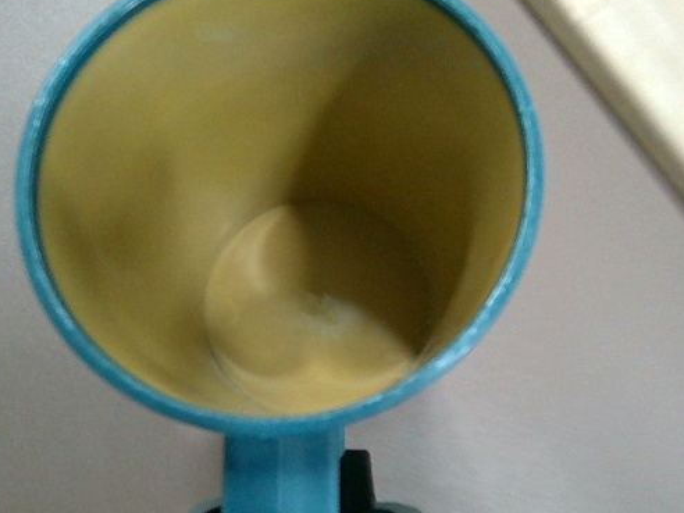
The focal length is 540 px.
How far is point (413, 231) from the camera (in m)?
0.17
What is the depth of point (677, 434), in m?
0.22
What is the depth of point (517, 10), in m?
0.25
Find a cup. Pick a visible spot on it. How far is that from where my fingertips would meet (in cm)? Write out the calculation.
Where the fingertips would meet: at (313, 500), depth: about 16.4 cm
Cup: at (280, 175), depth: about 16.3 cm
Forward = object depth - fingertip depth = 16.3 - 16.4 = -0.1 cm
Right of the fingertips: about -1.0 cm
Down from the fingertips: about -9.9 cm
Straight-line distance = sqrt(forward^2 + right^2 + down^2) = sqrt((-0.1)^2 + (-1.0)^2 + (-9.9)^2) = 10.0 cm
